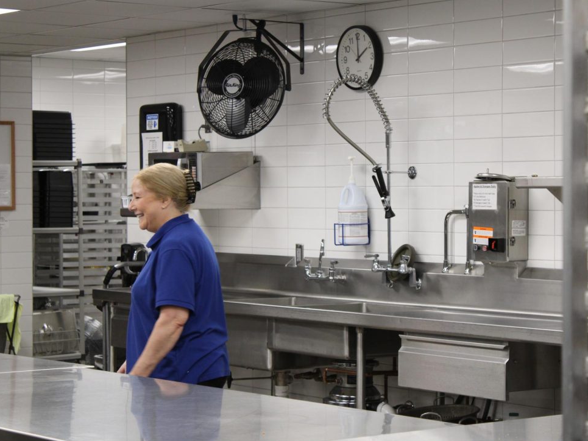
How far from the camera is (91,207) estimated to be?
857cm

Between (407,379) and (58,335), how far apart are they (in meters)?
4.29

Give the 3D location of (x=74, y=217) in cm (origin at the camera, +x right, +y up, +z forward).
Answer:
(-193, 2, 853)

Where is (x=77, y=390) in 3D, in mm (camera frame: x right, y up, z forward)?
(-588, -462, 2642)

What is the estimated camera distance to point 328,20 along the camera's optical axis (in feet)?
17.9

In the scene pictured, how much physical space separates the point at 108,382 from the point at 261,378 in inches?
121

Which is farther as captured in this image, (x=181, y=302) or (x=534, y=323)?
(x=534, y=323)

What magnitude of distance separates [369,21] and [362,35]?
0.32 feet

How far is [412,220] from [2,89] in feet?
12.4

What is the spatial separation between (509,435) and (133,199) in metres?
1.60

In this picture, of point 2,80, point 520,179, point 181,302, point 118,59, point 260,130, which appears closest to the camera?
point 181,302

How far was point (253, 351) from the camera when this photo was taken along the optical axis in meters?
4.99

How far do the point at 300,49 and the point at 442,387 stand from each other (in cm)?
228

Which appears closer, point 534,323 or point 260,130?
point 534,323

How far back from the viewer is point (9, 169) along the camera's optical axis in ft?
24.2

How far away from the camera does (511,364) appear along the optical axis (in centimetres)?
400

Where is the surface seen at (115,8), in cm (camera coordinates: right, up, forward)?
(-100, 119, 544)

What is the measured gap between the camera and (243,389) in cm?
601

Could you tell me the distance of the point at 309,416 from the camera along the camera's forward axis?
7.54 ft

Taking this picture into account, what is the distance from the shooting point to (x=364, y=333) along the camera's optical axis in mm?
4543

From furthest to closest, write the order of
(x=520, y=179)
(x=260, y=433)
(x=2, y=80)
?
(x=2, y=80)
(x=520, y=179)
(x=260, y=433)

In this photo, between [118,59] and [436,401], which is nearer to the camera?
[436,401]

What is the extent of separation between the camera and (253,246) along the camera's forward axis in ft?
19.5
